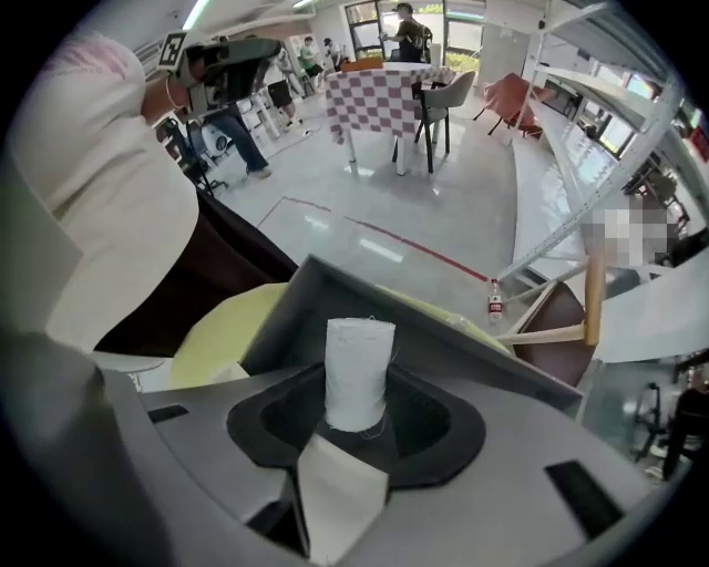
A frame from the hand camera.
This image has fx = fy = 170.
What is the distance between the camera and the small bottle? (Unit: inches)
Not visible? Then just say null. 29.3 inches
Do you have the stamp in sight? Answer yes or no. No
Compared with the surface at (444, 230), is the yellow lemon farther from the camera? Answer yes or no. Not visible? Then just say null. null
